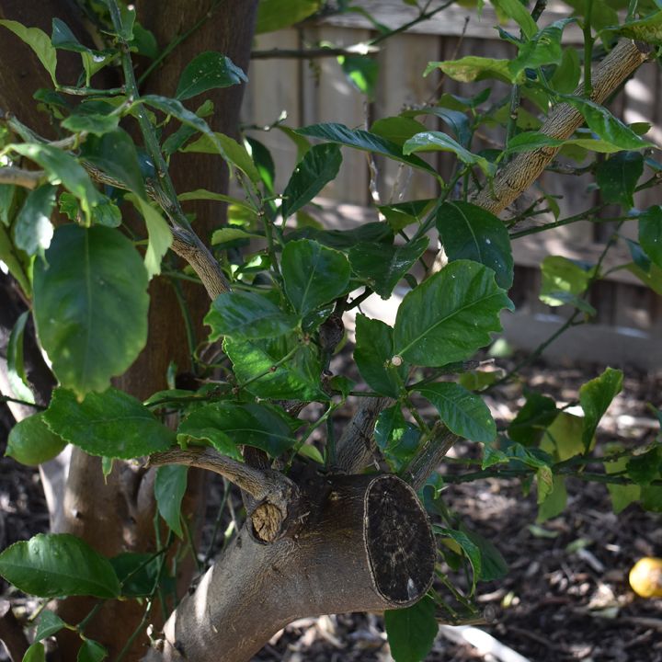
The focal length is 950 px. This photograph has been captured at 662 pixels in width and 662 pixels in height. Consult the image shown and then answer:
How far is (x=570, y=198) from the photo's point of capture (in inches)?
137

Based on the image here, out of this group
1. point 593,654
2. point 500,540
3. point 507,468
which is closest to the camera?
point 507,468

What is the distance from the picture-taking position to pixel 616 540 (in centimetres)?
245

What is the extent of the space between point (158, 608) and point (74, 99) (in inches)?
30.6

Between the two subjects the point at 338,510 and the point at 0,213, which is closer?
the point at 0,213

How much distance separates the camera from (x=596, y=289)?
11.8ft

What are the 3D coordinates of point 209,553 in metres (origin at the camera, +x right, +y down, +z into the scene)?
(-0.17, 0.31, 1.32)

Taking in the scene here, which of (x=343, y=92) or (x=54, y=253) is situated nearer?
(x=54, y=253)

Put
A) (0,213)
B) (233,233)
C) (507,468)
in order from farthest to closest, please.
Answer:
(507,468) > (233,233) > (0,213)

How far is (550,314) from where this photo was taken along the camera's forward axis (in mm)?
3703

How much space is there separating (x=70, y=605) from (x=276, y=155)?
287cm

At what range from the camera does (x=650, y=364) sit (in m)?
3.46

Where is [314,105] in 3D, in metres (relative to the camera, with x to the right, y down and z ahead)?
(-0.07, -0.93, 3.90)

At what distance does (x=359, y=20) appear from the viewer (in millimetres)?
3676

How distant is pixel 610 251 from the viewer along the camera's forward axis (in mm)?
3365

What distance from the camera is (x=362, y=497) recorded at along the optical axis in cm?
90

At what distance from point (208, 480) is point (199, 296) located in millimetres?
315

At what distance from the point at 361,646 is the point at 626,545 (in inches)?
31.1

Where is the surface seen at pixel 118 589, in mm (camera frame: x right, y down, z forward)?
(-256, 312, 1142)

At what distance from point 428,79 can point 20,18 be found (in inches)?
103

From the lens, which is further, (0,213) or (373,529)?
(373,529)

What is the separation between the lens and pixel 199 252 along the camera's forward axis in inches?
33.0

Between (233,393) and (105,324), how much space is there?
35 cm
